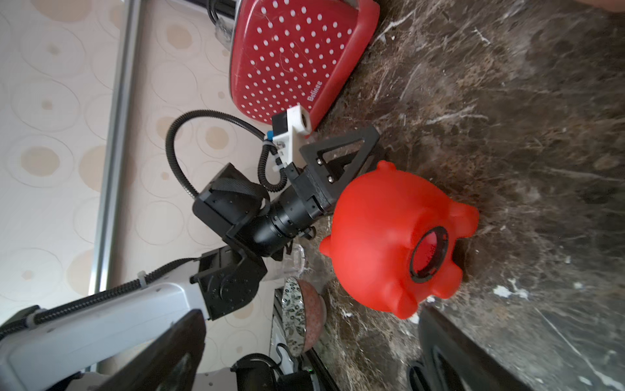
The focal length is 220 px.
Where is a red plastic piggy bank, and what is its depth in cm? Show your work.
Pixel: (398, 224)
Endpoints: (368, 306), (428, 181)
Size in pixels = √((428 - 368)² + (306 - 181)²) = 139 px
Real size ≈ 9.9 cm
Distance from the camera = focal length · real size / size in pixels = 220 · 9.9 / 139 = 15.7 cm
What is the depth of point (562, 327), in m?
0.134
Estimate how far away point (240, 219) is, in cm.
26.3
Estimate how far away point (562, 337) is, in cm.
13.4
